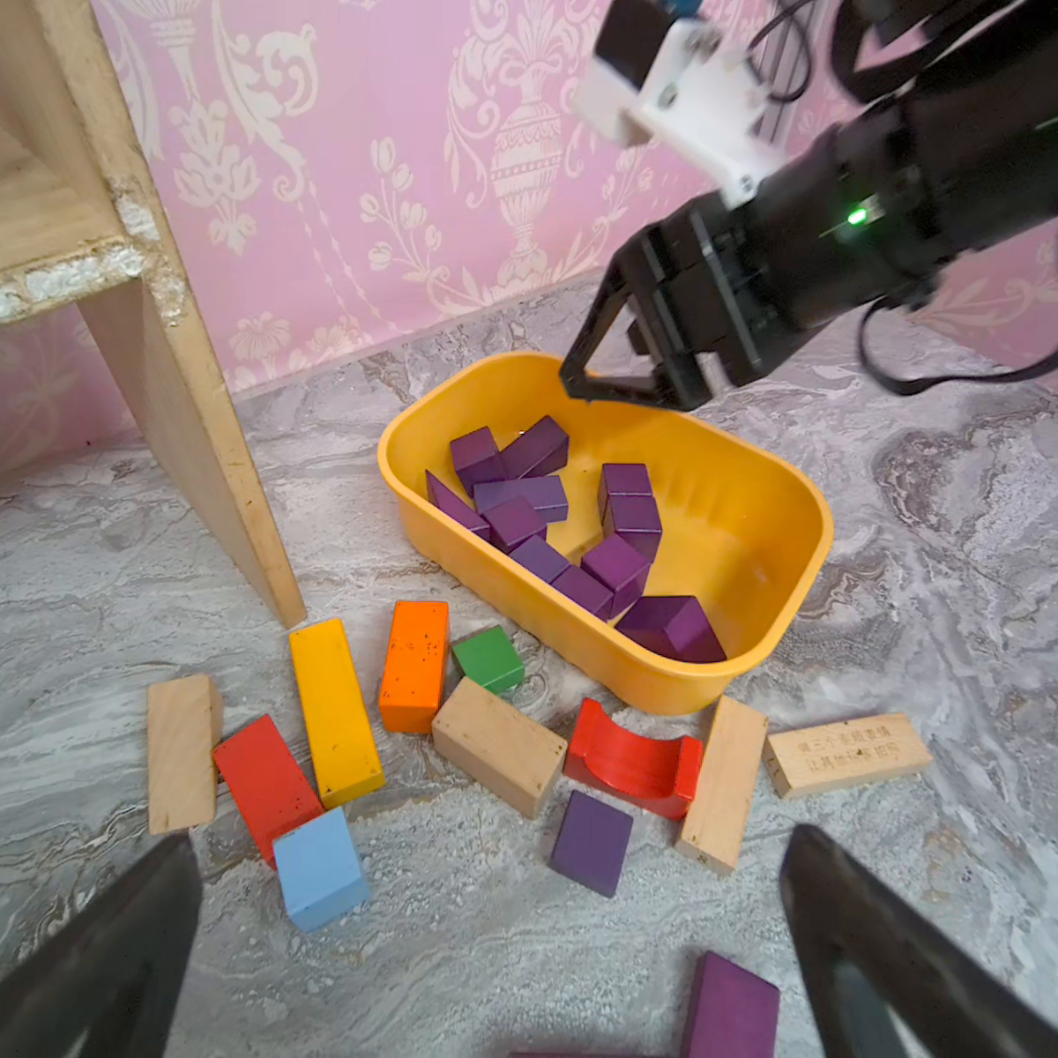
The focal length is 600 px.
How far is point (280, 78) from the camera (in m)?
0.41
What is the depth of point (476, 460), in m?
0.39
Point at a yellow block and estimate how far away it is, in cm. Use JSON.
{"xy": [332, 703], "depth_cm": 30.2}
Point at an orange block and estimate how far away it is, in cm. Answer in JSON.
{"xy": [408, 699], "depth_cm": 28.9}
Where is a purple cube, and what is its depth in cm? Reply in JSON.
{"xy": [538, 453], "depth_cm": 41.9}
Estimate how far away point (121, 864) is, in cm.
26.8
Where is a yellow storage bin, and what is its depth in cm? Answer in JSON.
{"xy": [749, 526], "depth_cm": 37.5}
